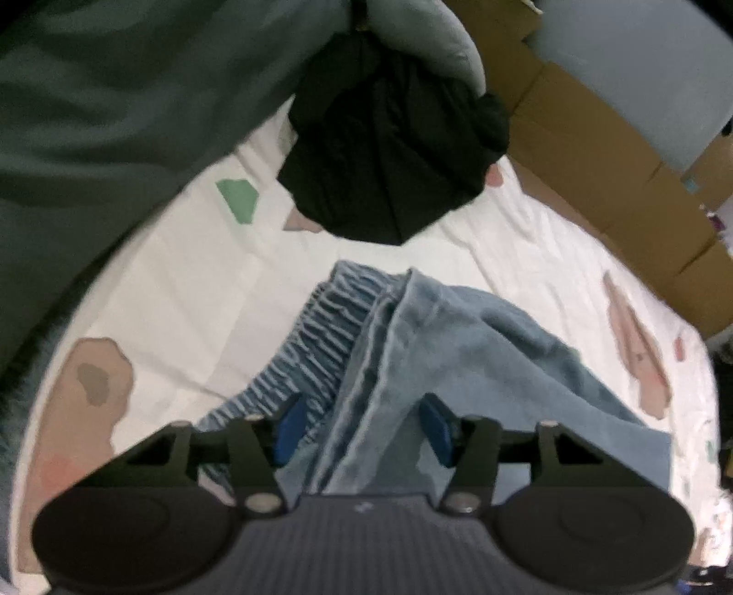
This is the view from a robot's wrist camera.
Query: What's the distance to the point at x=351, y=118 from the camera position? A rough figure will do.
Result: 29 cm.
Query: Where along the depth axis is the point at x=141, y=231, counting from the camera? A rough figure will do.
Result: 23 cm.
Query: which one is more distant the point at x=551, y=276 or the point at x=534, y=99
Result: The point at x=534, y=99.
Query: Camera-to-point at x=75, y=259 range? A rough figure will do.
Result: 17 cm.
Query: How far into the scene is the point at x=514, y=132, counting from the camera? A rough figure will do.
Result: 58 cm.
